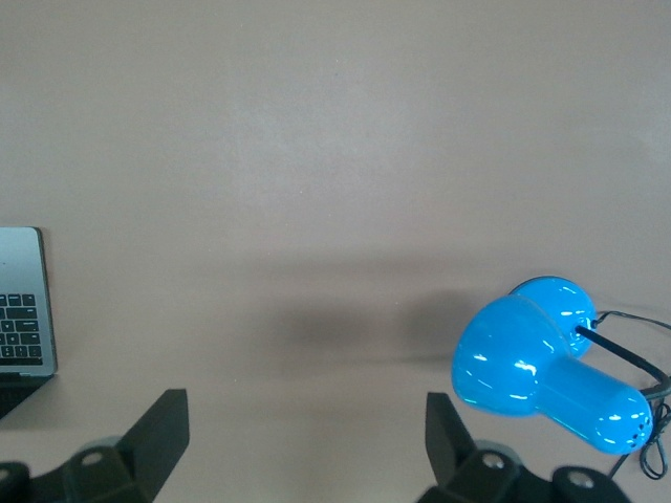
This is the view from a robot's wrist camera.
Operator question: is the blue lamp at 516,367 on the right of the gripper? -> Yes.
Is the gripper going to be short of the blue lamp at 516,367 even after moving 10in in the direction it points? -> No.
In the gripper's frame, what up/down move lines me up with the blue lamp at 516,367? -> Down by 2.1in.
